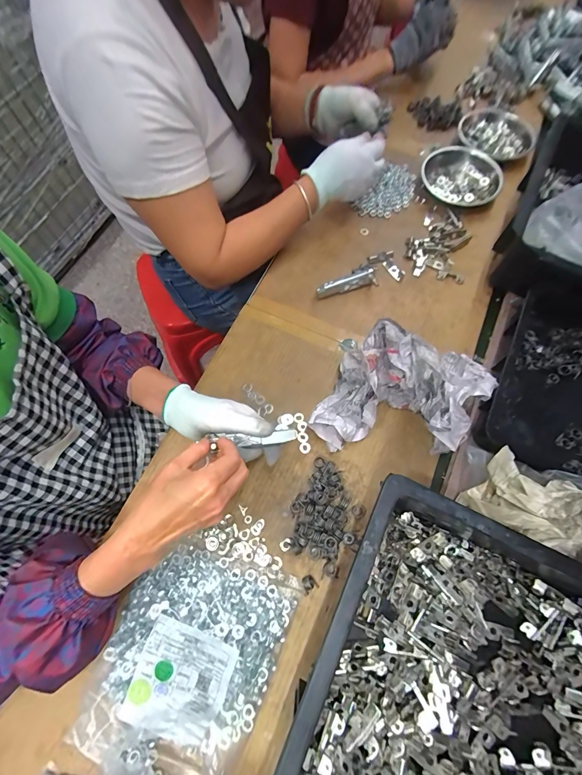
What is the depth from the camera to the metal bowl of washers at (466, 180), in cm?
62.4
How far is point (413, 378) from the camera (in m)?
0.359
